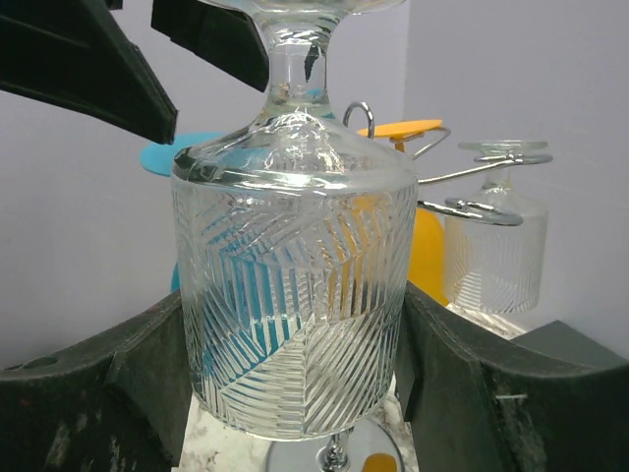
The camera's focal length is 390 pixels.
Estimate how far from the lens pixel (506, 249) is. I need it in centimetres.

24.8

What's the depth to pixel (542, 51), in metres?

0.526

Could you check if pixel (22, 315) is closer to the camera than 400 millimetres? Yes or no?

No.

